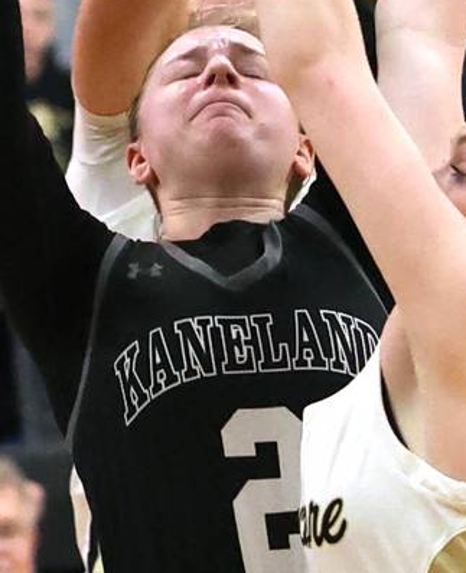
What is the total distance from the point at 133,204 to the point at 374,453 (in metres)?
1.44

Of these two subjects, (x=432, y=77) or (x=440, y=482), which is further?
(x=432, y=77)

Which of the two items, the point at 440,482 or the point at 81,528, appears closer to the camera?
the point at 440,482

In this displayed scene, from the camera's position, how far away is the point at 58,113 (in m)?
12.0

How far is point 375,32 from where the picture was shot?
6.17 metres

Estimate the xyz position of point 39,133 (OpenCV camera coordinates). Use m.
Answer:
(-0.22, -0.17, 5.46)

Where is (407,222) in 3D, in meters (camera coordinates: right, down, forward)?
(0.17, -0.06, 4.74)

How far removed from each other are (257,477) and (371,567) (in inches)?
20.8

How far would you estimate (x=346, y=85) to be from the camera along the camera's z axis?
482 cm

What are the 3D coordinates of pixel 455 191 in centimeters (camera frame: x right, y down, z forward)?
(24, -10, 514)

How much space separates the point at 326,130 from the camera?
4.81 meters

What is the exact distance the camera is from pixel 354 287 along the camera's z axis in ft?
18.8

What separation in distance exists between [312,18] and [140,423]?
30.4 inches

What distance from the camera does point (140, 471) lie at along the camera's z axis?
5.46 m

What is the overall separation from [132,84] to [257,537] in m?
0.82

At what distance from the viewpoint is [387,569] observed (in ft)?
16.1

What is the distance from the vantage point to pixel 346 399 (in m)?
5.11

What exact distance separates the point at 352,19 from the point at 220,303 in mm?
676

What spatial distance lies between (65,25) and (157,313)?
7815 millimetres

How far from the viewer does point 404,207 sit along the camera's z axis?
15.5 ft
